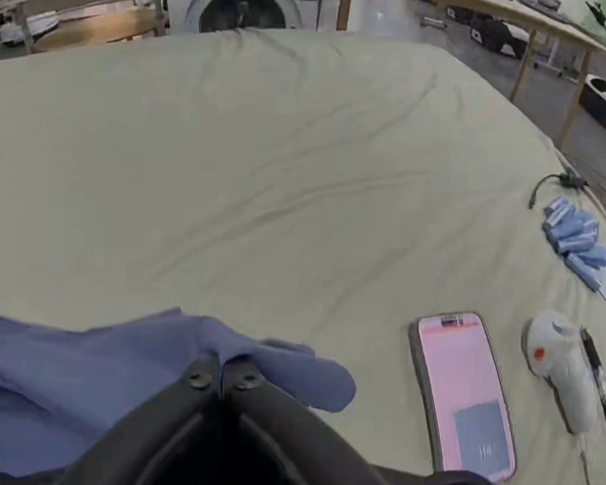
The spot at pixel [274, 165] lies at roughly 42.8 cm from the camera.
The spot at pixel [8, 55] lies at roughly 220.8 cm from the camera.
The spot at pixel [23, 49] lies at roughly 229.6 cm from the camera.
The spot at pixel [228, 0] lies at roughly 108.1 cm from the camera.
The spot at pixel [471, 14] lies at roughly 374.6 cm from the camera.
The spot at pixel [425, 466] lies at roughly 23.2 cm from the camera.
